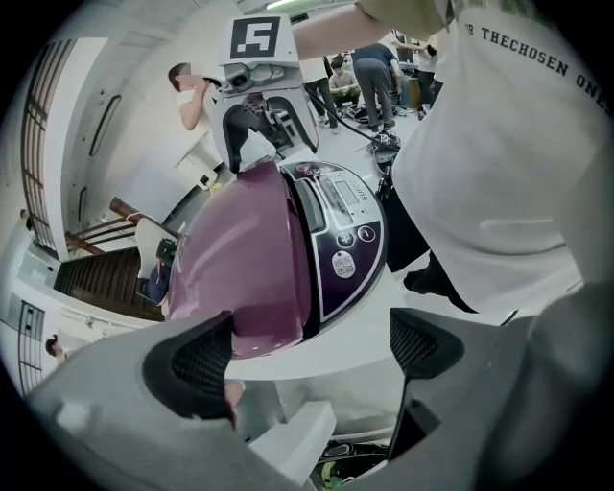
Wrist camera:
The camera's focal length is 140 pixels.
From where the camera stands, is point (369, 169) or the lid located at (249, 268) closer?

The lid located at (249, 268).

